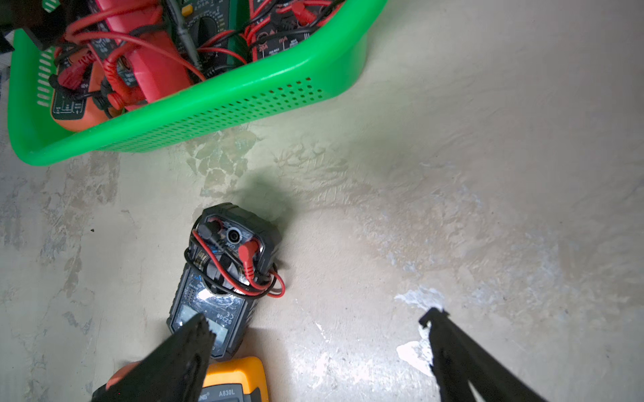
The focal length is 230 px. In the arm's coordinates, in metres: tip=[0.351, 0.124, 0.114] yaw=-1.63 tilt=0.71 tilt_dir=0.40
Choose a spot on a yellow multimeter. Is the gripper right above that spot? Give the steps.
Yellow multimeter: at (235, 379)
Going straight down, the gripper lands at: (361, 284)
Error right in the picture ≈ -0.099 m
Error up in the picture ≈ -0.071 m
Picture right, in the arm's axes = (cos(yaw), sin(yaw)) = (cos(-1.63), sin(-1.63)) = (-0.059, -0.998)
Picture up, in the arm's axes = (-sin(yaw), cos(yaw)) = (0.998, -0.059)
Move = error right × picture right + error up × picture up = -0.099 × (-0.059, -0.998) + (-0.071) × (0.998, -0.059) = (-0.065, 0.103) m
New position = tip + move = (0.351, 0.124) + (-0.065, 0.103) = (0.286, 0.227) m
Distance to move = √((-0.065)² + 0.103²) = 0.122 m
Lined up (within 0.02 m)? 0.122 ≥ 0.02, so no
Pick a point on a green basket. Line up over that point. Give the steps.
Green basket: at (307, 74)
Going straight down, the gripper lands at: (361, 284)
Error right in the picture ≈ -0.009 m
Error up in the picture ≈ 0.113 m
Picture right, in the arm's axes = (cos(yaw), sin(yaw)) = (cos(-1.63), sin(-1.63)) = (-0.059, -0.998)
Picture up, in the arm's axes = (-sin(yaw), cos(yaw)) = (0.998, -0.059)
Move = error right × picture right + error up × picture up = -0.009 × (-0.059, -0.998) + 0.113 × (0.998, -0.059) = (0.113, 0.002) m
New position = tip + move = (0.351, 0.124) + (0.113, 0.002) = (0.464, 0.126) m
Distance to move = √(0.113² + 0.002²) = 0.113 m
Lined up already (within 0.02 m)? 0.113 ≥ 0.02, so no
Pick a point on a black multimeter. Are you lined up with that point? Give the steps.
Black multimeter: at (231, 225)
Going straight down, the gripper lands at: (361, 284)
Error right in the picture ≈ -0.094 m
Error up in the picture ≈ 0.044 m
Picture right, in the arm's axes = (cos(yaw), sin(yaw)) = (cos(-1.63), sin(-1.63)) = (-0.059, -0.998)
Picture up, in the arm's axes = (-sin(yaw), cos(yaw)) = (0.998, -0.059)
Move = error right × picture right + error up × picture up = -0.094 × (-0.059, -0.998) + 0.044 × (0.998, -0.059) = (0.049, 0.091) m
New position = tip + move = (0.351, 0.124) + (0.049, 0.091) = (0.400, 0.215) m
Distance to move = √(0.049² + 0.091²) = 0.103 m
Lined up (within 0.02 m)? 0.103 ≥ 0.02, so no
